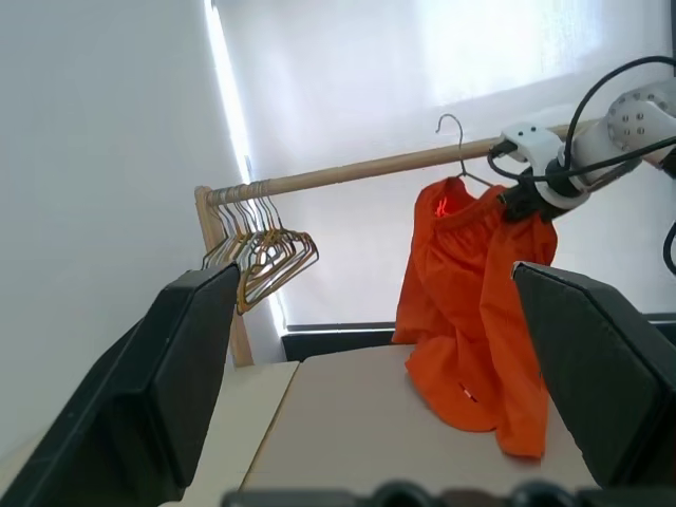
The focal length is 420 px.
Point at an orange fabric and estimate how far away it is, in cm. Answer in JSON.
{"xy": [472, 367], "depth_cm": 54.8}
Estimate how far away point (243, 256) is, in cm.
78.7
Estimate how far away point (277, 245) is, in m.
0.85
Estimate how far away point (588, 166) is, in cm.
40.1
